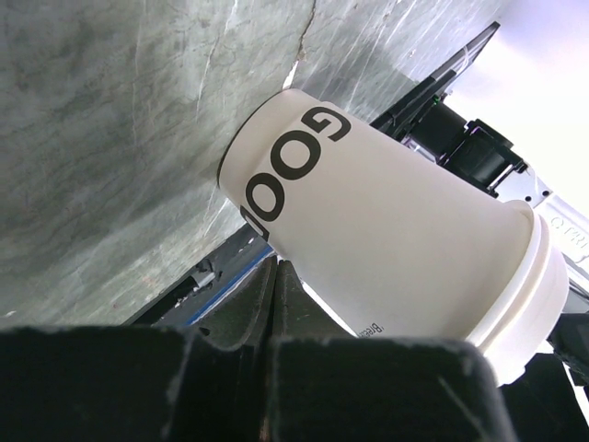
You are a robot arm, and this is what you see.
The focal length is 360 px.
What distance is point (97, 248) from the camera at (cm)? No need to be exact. about 12 cm
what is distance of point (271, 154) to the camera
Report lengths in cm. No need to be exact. about 14 cm
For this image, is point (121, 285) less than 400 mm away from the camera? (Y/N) Y
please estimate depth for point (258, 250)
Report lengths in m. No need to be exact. about 0.32 m
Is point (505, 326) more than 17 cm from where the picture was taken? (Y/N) N
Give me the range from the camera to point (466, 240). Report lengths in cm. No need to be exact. about 11 cm
